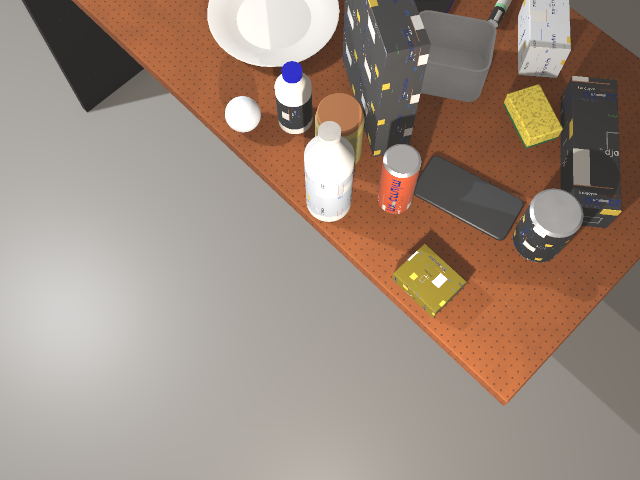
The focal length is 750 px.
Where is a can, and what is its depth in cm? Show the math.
Position in the image: (398, 178)
Endpoints: (381, 176), (416, 181)
Apparent size = √((416 − 381)² + (181 − 176)²) = 35 px
True size ≈ 5.1 cm
Depth = focal length × true size ÷ apparent size = 750 × 5.1 ÷ 35 = 109.3 cm
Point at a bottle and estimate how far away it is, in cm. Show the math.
Position in the image: (329, 173)
Endpoints: (305, 171), (353, 171)
Apparent size = 353 − 305 = 48 px
True size ≈ 6.5 cm
Depth = focal length × true size ÷ apparent size = 750 × 6.5 ÷ 48 = 101.6 cm
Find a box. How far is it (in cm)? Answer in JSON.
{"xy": [543, 37], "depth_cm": 118.6}
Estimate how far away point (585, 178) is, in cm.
111.0
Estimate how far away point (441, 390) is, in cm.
178.2
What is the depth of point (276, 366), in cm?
180.5
